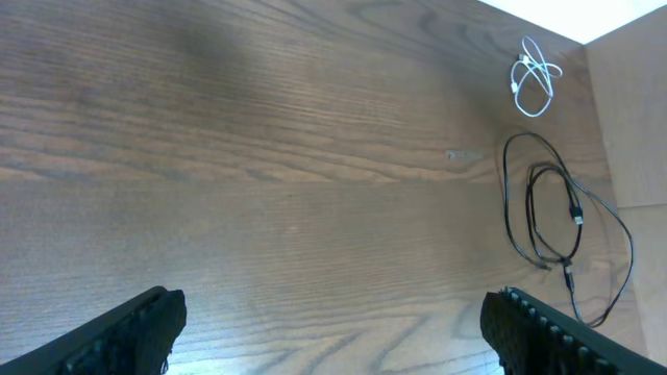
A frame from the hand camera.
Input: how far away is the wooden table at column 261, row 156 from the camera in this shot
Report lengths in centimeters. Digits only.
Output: 37.1
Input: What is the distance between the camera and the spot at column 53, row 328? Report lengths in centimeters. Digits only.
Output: 26.4
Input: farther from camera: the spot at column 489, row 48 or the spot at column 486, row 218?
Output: spot at column 489, row 48
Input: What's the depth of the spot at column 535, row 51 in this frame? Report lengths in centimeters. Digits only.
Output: 70.8
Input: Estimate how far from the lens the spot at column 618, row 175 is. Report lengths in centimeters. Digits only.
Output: 77.8
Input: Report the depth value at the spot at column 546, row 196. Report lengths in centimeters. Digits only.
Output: 63.7
